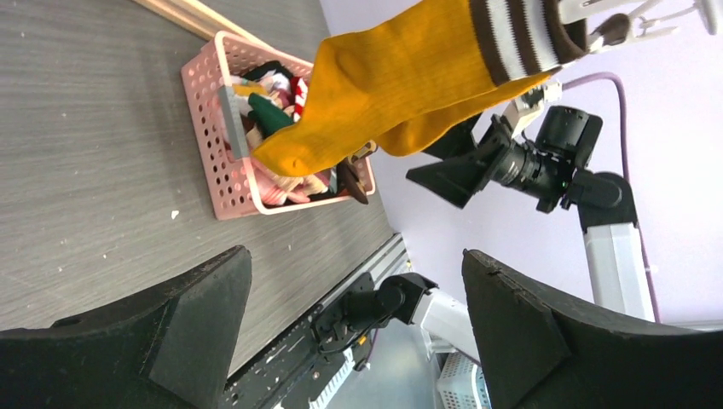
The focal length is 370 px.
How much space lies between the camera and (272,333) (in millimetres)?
480

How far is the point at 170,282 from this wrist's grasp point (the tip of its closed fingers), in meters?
0.070

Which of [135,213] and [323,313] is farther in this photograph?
[323,313]

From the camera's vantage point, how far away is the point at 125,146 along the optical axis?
14.41 inches

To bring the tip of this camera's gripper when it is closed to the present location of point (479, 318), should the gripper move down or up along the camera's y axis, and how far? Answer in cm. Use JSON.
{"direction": "down", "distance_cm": 1.9}

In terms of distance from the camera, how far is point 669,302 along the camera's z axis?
69.5 centimetres

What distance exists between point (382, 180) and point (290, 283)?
1.353 ft

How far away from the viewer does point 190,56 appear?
462mm

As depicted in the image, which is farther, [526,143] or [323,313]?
[323,313]

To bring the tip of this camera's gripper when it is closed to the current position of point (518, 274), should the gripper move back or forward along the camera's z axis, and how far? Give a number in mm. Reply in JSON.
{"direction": "back", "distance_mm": 45}

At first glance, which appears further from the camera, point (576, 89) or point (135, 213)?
point (576, 89)

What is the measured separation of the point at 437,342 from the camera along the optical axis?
3.044ft

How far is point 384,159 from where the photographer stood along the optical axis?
85.5 cm

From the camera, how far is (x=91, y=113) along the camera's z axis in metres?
0.345

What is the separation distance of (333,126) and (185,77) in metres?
0.258

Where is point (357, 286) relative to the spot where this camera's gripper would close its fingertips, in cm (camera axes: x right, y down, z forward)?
(-0.4, 12.7, 51.8)

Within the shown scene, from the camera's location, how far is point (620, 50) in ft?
2.108

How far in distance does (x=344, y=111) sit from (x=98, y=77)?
0.265 m

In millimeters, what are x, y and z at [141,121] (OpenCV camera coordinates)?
(-232, -91, 387)

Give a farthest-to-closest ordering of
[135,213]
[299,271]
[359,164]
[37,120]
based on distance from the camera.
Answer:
[359,164], [299,271], [135,213], [37,120]

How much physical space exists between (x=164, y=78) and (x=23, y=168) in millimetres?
181

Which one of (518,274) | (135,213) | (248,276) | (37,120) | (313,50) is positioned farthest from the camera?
(313,50)

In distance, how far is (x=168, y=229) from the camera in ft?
1.271

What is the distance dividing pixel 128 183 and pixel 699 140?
859mm

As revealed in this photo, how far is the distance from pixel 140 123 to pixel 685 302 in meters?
0.933

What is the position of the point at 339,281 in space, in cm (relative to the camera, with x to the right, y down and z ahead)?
(-3.7, 13.1, 64.7)

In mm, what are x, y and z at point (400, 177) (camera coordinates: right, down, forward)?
(91, -68, 861)
